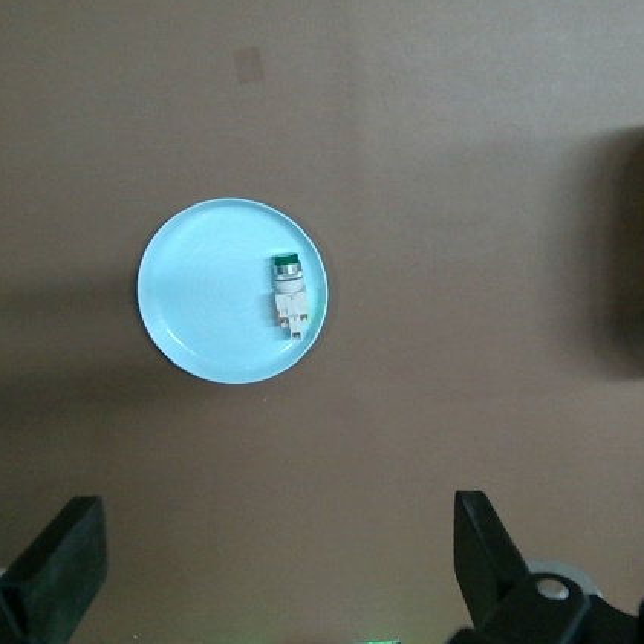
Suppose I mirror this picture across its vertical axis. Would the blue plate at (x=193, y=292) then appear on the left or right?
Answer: right
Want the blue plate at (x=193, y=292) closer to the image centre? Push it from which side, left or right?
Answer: left
